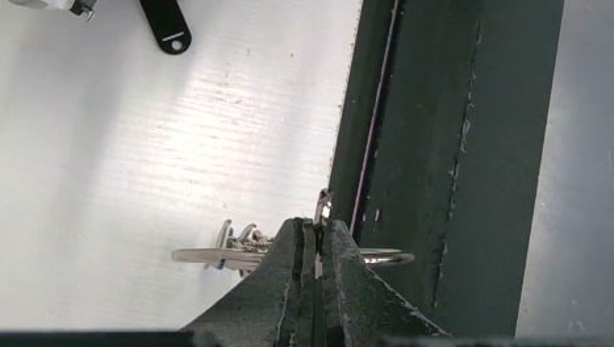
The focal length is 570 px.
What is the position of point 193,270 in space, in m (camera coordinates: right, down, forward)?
(-0.069, 0.059, 0.355)

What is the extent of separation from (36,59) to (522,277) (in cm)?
35.2

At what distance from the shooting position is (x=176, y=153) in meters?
0.359

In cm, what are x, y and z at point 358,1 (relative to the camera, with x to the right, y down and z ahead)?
(3.6, -12.0, 39.6)

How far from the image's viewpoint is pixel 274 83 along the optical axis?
0.377 metres

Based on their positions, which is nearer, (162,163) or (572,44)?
(162,163)

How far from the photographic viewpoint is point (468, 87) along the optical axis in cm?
40.9

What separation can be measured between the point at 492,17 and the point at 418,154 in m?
0.122

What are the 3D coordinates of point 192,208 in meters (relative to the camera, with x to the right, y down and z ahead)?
(-0.071, 0.021, 0.358)

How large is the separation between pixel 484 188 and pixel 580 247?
90 millimetres

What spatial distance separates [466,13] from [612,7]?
0.436 feet

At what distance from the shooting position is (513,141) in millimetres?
413

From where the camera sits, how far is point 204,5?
372mm

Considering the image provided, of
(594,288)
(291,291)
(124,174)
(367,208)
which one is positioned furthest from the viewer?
(594,288)

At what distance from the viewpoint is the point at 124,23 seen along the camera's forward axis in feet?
1.181

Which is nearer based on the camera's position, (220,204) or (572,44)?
(220,204)

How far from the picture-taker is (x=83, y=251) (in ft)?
1.122

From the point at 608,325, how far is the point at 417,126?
207mm

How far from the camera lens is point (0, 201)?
1.099 feet

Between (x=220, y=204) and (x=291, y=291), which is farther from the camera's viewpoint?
(x=220, y=204)

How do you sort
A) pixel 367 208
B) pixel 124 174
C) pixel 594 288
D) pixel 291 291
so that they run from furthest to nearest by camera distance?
pixel 594 288, pixel 367 208, pixel 124 174, pixel 291 291

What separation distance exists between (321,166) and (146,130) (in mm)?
113

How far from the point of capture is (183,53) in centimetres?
36.6
